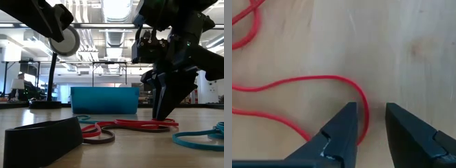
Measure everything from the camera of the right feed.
the point at x=381, y=94 distance to camera: 11.0 centimetres
depth to the point at x=432, y=23: 10.8 centimetres
the point at x=369, y=73 camera depth: 11.0 centimetres
